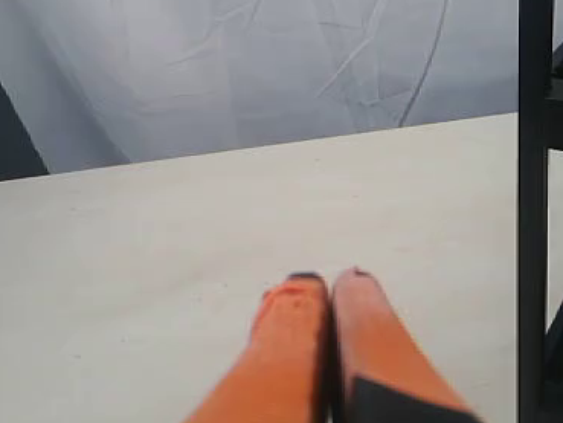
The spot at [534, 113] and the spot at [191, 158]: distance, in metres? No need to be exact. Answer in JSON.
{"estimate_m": 0.46}
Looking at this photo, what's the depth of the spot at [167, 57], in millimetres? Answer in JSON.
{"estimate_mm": 742}
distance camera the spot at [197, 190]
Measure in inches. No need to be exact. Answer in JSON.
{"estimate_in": 26}
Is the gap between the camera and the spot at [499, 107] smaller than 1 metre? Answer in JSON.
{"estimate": true}
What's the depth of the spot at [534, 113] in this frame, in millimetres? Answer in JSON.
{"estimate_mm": 287}
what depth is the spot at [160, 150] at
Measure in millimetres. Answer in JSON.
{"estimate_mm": 804}
